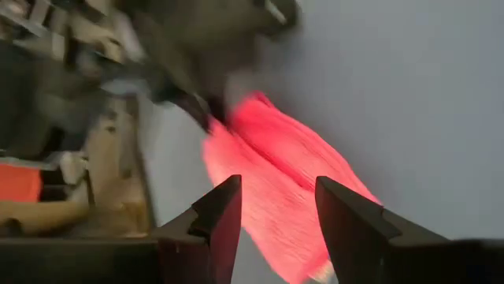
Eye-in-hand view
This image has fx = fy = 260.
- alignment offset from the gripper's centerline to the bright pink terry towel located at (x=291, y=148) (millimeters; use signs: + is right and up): (22, -26)
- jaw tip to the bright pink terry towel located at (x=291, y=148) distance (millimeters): 112
